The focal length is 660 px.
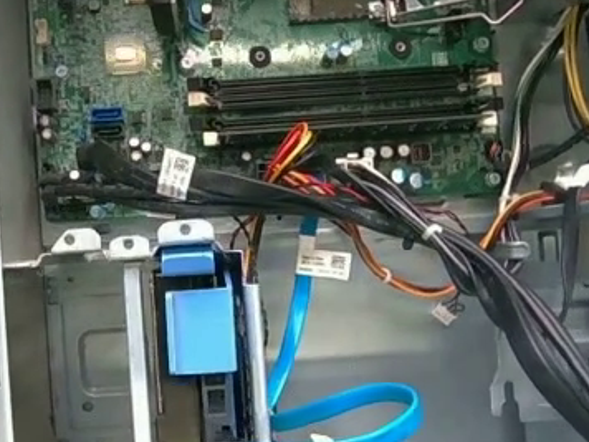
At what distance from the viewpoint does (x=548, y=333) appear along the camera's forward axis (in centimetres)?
27.2

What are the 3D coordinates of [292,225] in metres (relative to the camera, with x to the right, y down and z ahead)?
(-0.002, 0.003, 0.358)

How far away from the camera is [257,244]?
0.981ft

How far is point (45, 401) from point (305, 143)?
18.3cm

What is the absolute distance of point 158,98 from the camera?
1.121 ft

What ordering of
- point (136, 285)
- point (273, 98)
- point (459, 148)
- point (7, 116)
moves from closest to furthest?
point (136, 285) < point (7, 116) < point (273, 98) < point (459, 148)

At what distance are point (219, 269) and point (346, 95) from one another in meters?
0.167

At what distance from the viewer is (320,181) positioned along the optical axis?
306mm

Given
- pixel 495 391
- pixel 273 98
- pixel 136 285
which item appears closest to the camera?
pixel 136 285

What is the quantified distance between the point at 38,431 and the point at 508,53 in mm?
317

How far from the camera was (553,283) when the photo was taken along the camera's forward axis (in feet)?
1.030

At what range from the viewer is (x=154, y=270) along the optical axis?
208 mm

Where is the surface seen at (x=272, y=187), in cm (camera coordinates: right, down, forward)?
(-1.0, -1.4, 27.4)

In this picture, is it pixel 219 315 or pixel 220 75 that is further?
pixel 220 75

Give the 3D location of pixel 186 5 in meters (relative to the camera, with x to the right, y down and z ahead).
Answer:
(-0.055, -0.110, 0.332)

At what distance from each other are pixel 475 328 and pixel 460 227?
0.059 m

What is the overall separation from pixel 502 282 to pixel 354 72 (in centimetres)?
13.6

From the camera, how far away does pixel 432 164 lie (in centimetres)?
36.2

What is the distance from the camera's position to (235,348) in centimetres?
20.7

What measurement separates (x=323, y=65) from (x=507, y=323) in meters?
0.166

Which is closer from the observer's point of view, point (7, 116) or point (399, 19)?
point (7, 116)

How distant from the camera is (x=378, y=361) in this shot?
0.371 m

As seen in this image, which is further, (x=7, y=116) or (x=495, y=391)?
(x=495, y=391)
